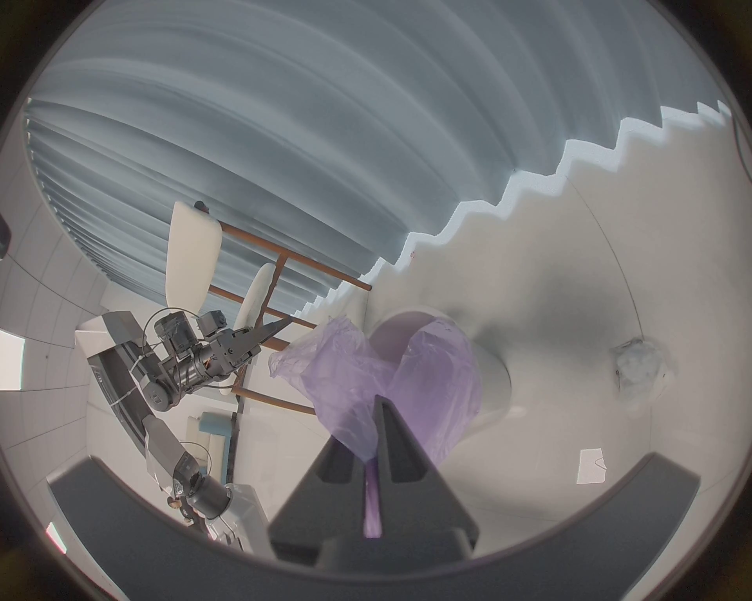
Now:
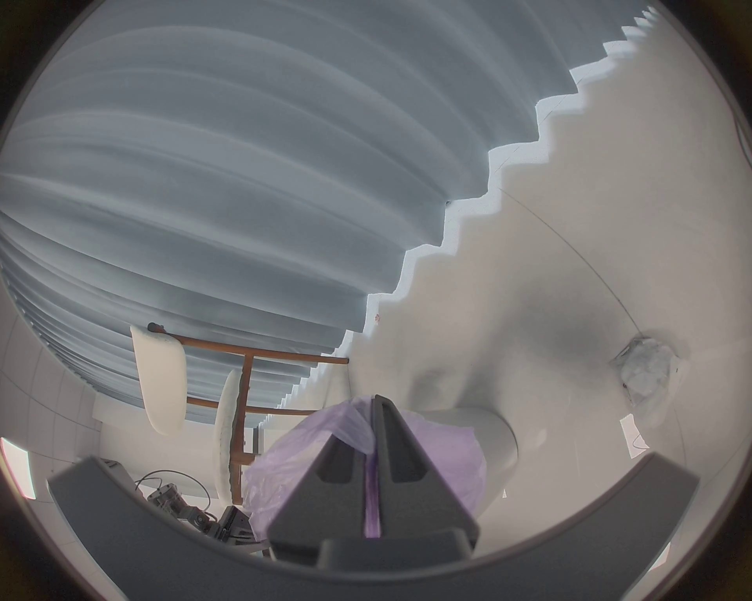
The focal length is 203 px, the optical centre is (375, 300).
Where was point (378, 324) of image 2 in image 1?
[411, 261]
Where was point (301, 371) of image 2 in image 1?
[320, 289]
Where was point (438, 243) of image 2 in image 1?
[495, 203]
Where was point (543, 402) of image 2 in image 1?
[542, 366]
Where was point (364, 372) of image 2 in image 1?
[384, 301]
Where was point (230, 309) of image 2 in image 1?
[277, 208]
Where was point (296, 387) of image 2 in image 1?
[309, 305]
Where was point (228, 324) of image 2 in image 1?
[270, 223]
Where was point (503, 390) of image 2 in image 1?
[511, 346]
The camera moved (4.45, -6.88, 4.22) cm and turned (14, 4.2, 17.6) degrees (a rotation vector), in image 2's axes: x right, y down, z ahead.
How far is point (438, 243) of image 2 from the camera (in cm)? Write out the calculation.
In image 1: (495, 203)
Lens distortion: too large to triangulate
Estimated depth ≈ 50.8 cm
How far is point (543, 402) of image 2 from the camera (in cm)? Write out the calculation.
In image 1: (542, 366)
Lens distortion: too large to triangulate
Estimated depth ≈ 25.2 cm
